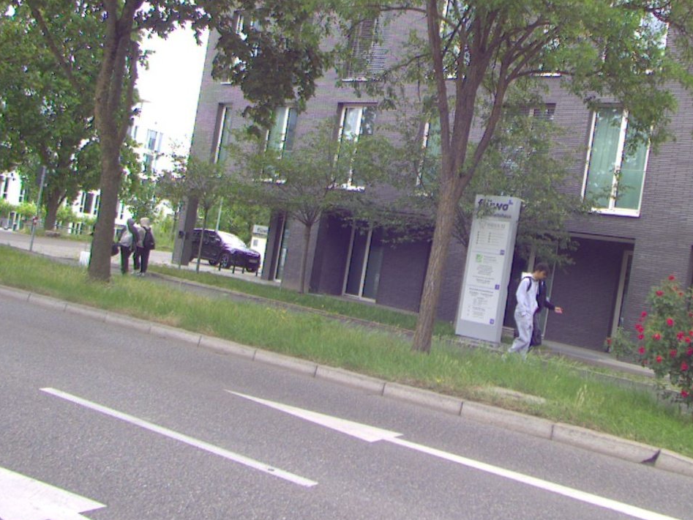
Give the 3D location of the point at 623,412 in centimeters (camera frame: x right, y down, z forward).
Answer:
(289, 154, 730)

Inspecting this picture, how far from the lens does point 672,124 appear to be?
10.3m

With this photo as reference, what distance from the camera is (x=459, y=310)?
16.7 meters

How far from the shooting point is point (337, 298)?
20573 millimetres

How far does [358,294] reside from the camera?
969 inches

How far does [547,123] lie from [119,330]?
12748 mm

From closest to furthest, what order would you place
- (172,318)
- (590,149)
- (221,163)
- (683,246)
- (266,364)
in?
(266,364)
(172,318)
(683,246)
(590,149)
(221,163)

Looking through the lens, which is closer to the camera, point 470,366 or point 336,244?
point 470,366

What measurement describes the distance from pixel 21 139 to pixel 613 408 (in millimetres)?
38329

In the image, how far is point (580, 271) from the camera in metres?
19.3

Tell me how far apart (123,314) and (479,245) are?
7.41 metres

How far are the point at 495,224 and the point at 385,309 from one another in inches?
204

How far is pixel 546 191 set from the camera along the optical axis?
15.9 meters

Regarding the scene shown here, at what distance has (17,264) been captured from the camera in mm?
17263

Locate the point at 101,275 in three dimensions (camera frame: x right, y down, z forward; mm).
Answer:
(-4829, 301, 14994)

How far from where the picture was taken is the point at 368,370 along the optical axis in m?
8.56

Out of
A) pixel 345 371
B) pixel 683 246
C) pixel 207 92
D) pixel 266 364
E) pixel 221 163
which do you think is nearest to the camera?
pixel 345 371

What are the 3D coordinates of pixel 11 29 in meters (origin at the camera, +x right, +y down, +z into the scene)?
(-8.31, -5.55, 19.10)

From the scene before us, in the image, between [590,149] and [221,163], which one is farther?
[221,163]

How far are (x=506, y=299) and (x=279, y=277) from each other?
1651cm

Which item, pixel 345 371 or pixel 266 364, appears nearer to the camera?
pixel 345 371

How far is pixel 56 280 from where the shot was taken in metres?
13.7

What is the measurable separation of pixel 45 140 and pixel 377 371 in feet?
108
